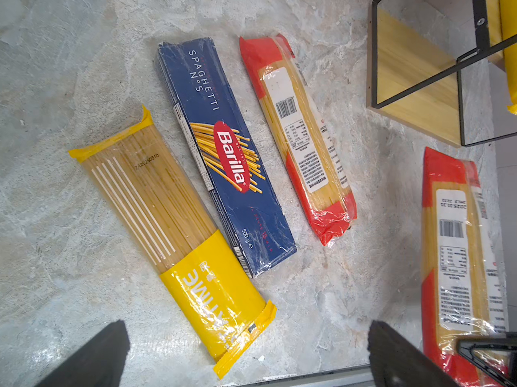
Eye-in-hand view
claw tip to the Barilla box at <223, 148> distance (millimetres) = 225
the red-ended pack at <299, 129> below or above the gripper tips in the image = above
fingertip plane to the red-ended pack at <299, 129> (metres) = 0.298
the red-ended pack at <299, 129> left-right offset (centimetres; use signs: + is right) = +7.0
